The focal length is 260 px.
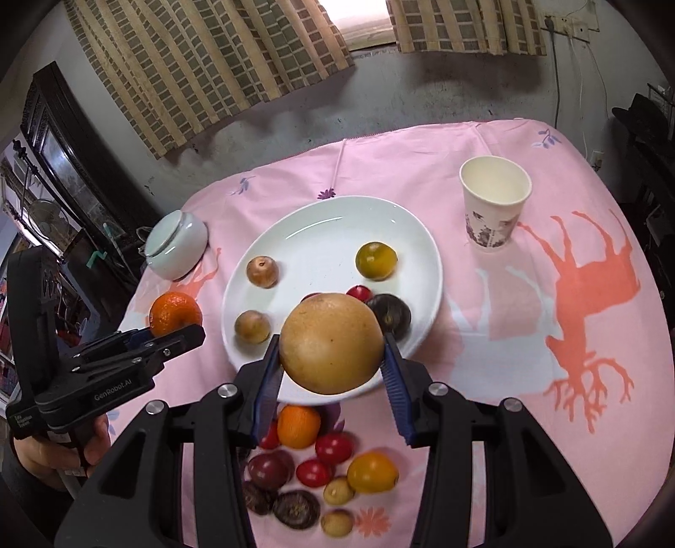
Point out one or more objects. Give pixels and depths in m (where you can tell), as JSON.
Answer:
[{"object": "large tan round fruit", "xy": [331, 344], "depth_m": 0.097}, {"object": "pink patterned tablecloth", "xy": [569, 295]}]

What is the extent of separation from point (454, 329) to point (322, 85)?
861 millimetres

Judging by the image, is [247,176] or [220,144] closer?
[247,176]

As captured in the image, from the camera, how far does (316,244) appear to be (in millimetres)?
336

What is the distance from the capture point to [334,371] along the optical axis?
96 mm

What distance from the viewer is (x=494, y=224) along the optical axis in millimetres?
204

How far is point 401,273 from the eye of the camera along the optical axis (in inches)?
10.59

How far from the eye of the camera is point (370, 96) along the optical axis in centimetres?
72.6

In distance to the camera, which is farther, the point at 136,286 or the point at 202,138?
the point at 136,286

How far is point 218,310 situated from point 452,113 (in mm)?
936

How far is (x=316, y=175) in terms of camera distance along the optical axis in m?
0.42

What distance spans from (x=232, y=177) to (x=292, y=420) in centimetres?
53.8

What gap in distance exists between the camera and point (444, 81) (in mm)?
624

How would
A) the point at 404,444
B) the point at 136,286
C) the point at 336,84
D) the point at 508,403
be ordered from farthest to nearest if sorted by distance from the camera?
the point at 136,286, the point at 336,84, the point at 404,444, the point at 508,403

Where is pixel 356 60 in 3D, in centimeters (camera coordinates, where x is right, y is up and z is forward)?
(7.1, 68.8, 61.4)

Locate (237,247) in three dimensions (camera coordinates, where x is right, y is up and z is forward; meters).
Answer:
(-0.158, 0.047, 0.400)

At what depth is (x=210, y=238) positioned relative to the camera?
1.472 ft

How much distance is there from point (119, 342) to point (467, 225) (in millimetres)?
353
